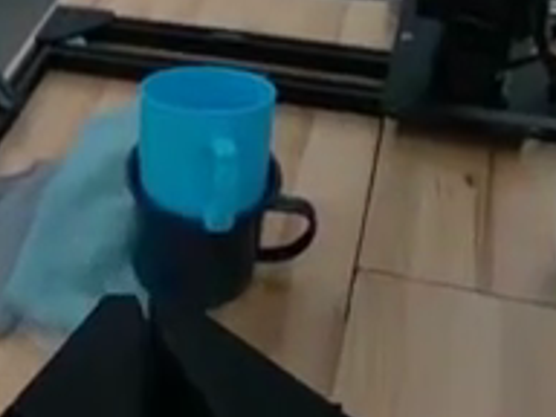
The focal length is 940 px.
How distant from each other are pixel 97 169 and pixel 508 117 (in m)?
0.332

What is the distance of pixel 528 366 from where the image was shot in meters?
0.586

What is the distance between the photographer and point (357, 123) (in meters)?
0.821

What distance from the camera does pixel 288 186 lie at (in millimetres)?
756

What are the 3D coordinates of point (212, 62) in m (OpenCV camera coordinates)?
(-0.062, -0.134, 0.863)

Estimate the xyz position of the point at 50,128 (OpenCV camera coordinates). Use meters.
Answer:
(-0.196, -0.069, 0.792)

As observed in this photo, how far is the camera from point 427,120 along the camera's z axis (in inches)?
31.78

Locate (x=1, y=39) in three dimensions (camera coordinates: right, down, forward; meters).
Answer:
(-0.749, -0.462, 2.457)

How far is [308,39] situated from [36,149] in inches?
11.26

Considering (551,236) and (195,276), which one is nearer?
(195,276)

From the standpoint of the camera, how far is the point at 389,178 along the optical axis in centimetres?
77.2

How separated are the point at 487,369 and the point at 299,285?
14.9cm

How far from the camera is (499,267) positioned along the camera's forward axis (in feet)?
2.318

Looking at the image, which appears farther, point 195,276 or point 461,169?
point 461,169

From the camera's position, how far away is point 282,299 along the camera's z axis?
2.195ft

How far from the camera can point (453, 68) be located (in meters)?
0.790

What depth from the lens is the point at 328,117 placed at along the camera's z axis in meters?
0.826

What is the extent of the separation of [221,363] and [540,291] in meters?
0.632

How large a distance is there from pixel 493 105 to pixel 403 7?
6.50 inches

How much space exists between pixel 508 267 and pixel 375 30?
0.307 metres
